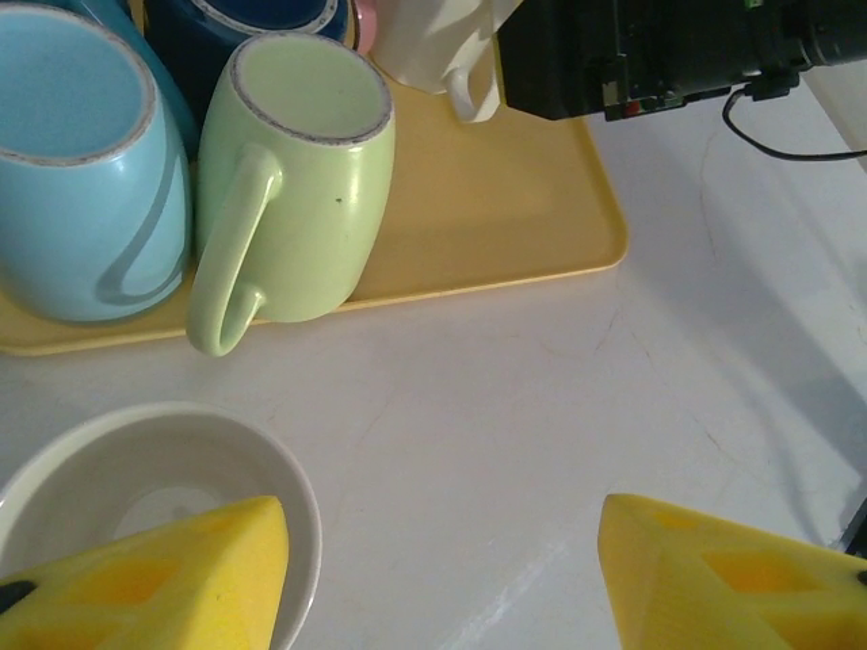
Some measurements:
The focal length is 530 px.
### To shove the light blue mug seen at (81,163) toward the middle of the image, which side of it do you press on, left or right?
left

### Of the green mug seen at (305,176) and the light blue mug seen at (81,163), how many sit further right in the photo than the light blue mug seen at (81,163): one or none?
one

